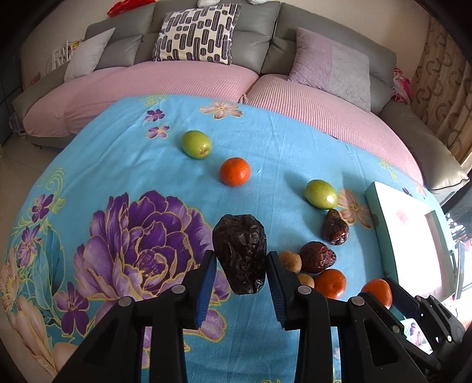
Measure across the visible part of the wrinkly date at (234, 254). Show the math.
True size ~ 3.3 cm
Edge pixels: (215, 254), (266, 254)
Apparent size = 266 - 215 = 51 px
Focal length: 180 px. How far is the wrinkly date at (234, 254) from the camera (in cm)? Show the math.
Depth = focal length * true size / apparent size = 180 * 3.3 / 51 = 11.6 cm
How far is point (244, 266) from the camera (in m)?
0.107
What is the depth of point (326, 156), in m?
0.308
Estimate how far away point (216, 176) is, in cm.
23.8
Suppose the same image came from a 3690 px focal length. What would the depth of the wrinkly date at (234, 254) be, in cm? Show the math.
Depth = focal length * true size / apparent size = 3690 * 3.3 / 51 = 238.8 cm
